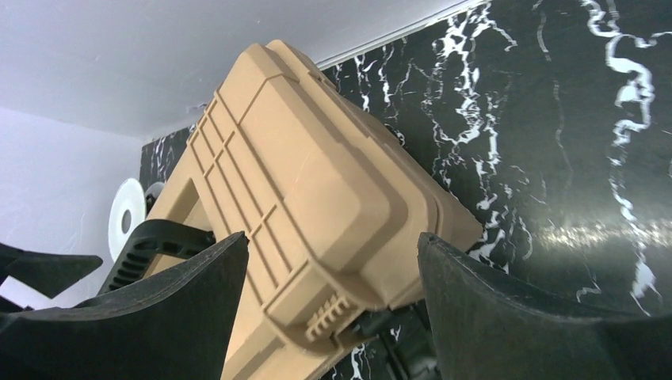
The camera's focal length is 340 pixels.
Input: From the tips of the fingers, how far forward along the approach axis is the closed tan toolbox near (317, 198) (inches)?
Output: About 2.0 inches
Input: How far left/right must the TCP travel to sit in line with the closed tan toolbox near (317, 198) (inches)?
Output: Left by 0.4 inches
